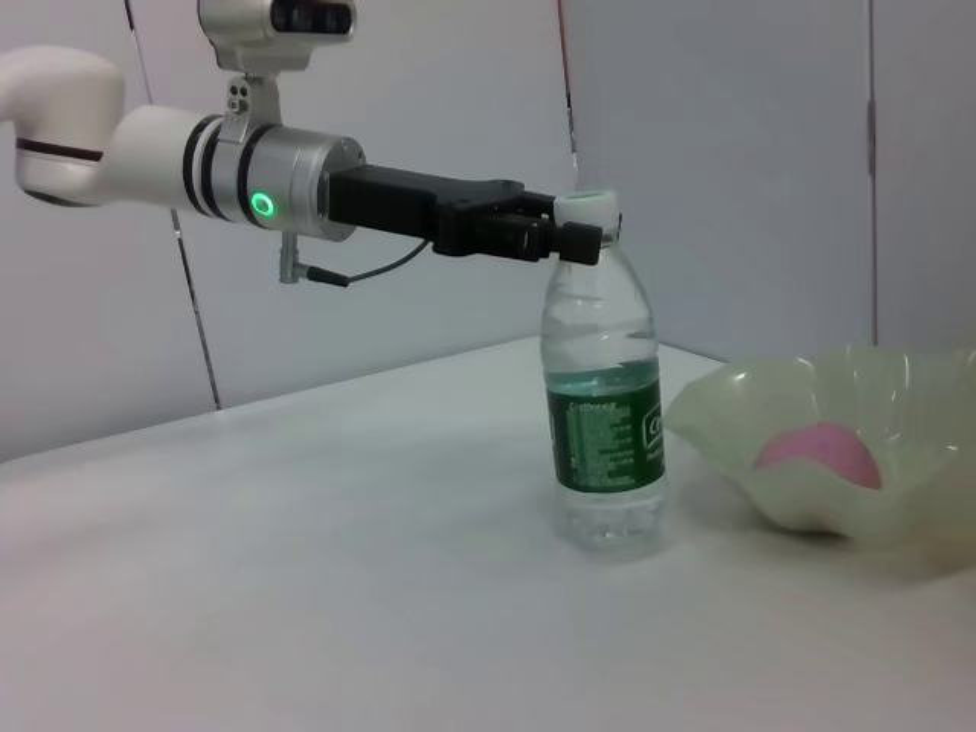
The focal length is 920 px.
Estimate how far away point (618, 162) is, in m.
0.891
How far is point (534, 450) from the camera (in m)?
0.665
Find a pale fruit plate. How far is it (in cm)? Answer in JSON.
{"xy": [909, 404], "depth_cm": 58.1}
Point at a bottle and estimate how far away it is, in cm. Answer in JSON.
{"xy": [598, 321], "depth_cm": 46.1}
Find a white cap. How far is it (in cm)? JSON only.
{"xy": [595, 206], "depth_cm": 45.4}
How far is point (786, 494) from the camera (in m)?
0.461
